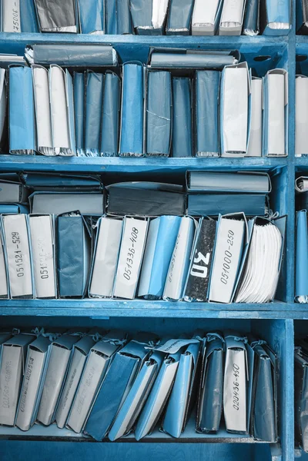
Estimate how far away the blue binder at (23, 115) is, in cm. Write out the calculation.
Endpoints: (21, 66), (22, 154)
Real size ≈ 26.5 cm
Apparent size = √((22 - 21)² + (154 - 66)²) = 88 px
Focal length ≈ 380 px
Depth = focal length · real size / apparent size = 380 · 26.5 / 88 = 114.4 cm
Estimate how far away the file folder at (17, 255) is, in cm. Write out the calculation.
Endpoints: (13, 214), (21, 297)
Real size ≈ 25.3 cm
Apparent size = √((21 - 13)² + (297 - 214)²) = 83 px
Depth = focal length · real size / apparent size = 380 · 25.3 / 83 = 115.8 cm
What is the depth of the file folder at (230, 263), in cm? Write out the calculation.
Endpoints: (235, 213), (224, 303)
Real size ≈ 27.1 cm
Apparent size = √((235 - 224)² + (303 - 213)²) = 91 px
Depth = focal length · real size / apparent size = 380 · 27.1 / 91 = 113.2 cm
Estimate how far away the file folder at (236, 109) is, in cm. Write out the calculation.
Endpoints: (235, 65), (234, 156)
Real size ≈ 27.3 cm
Apparent size = √((235 - 234)² + (156 - 65)²) = 91 px
Depth = focal length · real size / apparent size = 380 · 27.3 / 91 = 114.0 cm
